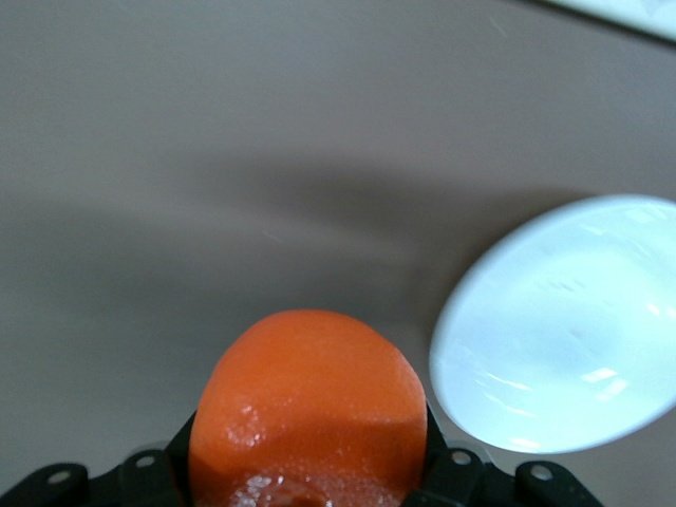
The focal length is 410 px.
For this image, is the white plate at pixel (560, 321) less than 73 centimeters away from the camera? yes
